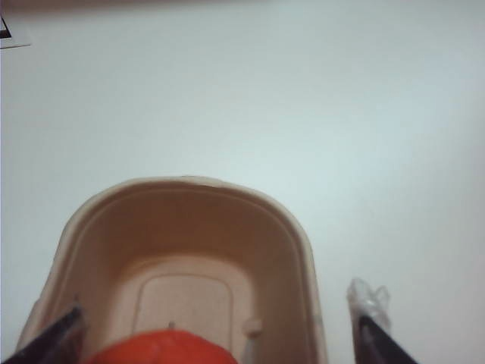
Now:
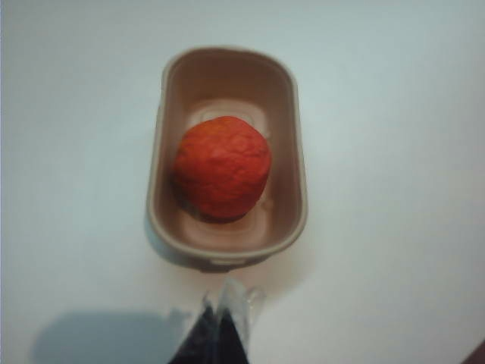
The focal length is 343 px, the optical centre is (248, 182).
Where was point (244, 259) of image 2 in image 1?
out of view
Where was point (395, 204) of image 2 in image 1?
out of view
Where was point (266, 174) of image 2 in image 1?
out of view
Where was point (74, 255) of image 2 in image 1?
out of view
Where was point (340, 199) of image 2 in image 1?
out of view
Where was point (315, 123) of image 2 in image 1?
[336, 296]
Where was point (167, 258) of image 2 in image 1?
out of view
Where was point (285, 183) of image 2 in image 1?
out of view
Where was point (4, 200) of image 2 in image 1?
out of view
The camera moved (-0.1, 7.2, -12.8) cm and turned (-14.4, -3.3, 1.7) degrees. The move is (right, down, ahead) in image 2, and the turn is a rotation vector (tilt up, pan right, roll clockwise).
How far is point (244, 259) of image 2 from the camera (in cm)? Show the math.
In image 1: out of view, so can't triangulate
Estimated depth ≈ 22.6 cm
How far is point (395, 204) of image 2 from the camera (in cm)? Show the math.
In image 1: out of view, so can't triangulate
Estimated depth ≈ 31.4 cm
